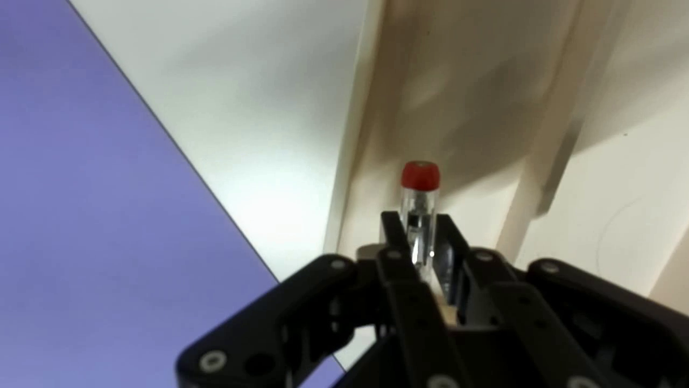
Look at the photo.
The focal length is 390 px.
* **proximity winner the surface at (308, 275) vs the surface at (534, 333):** surface at (534, 333)
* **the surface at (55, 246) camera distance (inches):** 8.3
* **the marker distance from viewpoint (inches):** 6.2
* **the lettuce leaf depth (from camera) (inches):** Lettuce leaf not found
